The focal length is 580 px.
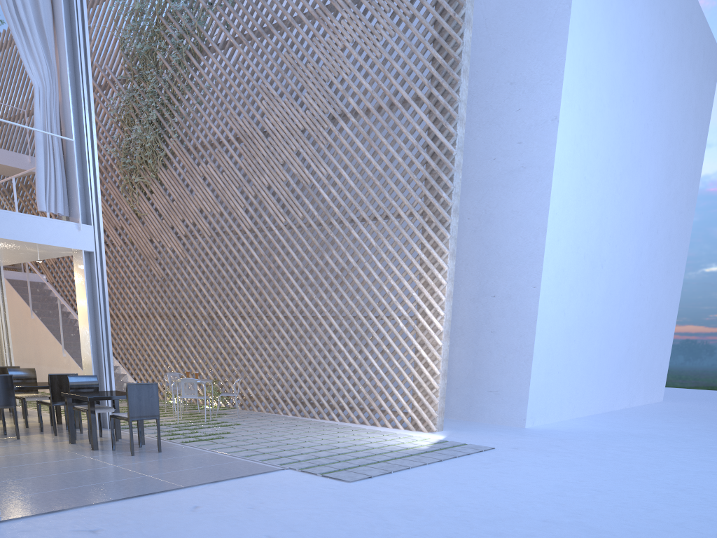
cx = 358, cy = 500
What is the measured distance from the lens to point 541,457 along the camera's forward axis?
3.81 m

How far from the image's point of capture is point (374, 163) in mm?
4520

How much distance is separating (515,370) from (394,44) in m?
2.65

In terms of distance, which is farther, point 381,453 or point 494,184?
point 494,184

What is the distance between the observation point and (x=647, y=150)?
6277 mm

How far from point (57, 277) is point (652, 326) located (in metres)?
7.73

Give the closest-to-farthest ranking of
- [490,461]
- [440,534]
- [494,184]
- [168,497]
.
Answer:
1. [440,534]
2. [168,497]
3. [490,461]
4. [494,184]

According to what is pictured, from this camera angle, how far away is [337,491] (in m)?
2.75

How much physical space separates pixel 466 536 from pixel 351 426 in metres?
2.89

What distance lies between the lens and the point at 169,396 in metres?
6.21

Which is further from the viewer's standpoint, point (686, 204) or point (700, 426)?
point (686, 204)

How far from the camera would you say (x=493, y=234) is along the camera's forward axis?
512 centimetres

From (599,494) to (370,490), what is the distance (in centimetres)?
114

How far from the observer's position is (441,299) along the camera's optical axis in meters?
4.44

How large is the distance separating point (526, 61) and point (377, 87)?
1.30 metres

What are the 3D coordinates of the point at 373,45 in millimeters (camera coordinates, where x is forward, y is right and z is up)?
(4341, 113, 3432)

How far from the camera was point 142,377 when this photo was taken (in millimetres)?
6627

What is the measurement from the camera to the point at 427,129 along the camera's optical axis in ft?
14.1

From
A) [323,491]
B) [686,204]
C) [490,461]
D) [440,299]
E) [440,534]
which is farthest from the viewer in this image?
[686,204]

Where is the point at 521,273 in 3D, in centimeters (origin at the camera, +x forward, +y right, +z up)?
(502, 142, 198)

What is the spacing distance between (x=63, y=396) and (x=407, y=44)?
3.51 meters

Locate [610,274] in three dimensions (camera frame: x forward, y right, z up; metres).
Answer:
(6.16, 2.70, 2.41)

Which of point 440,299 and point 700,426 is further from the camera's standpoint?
point 700,426
